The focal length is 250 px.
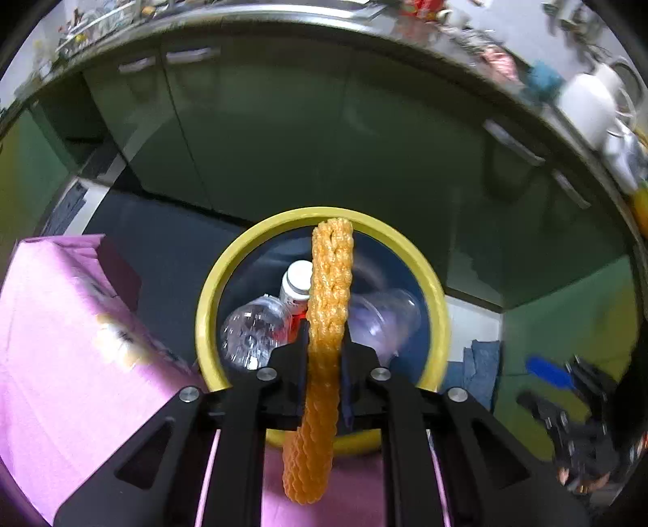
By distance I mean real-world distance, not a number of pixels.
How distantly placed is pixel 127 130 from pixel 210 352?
0.82 meters

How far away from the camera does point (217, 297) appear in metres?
0.21

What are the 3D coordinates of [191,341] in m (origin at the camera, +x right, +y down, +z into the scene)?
(-0.475, 0.276, 0.790)

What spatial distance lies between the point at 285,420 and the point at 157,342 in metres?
0.21

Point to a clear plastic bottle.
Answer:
(251, 337)

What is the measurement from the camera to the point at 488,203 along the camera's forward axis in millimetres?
449

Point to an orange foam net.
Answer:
(328, 324)

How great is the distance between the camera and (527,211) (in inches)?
16.15

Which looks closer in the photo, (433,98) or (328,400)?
(328,400)

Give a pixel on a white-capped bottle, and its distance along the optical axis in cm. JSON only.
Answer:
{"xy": [298, 284], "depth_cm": 28.8}

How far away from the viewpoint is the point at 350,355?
9.4 cm

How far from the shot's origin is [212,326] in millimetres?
197

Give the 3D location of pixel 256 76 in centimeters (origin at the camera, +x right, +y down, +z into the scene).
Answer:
(-12.0, -34.6, 34.8)

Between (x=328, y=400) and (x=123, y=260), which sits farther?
(x=123, y=260)

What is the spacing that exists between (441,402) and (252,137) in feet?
1.92

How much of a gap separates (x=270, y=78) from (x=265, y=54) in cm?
5.4

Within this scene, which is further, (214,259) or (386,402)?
(214,259)

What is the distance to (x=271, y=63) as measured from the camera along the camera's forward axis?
317 mm

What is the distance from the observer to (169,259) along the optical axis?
34.81 inches

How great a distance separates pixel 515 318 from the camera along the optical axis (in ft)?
2.70
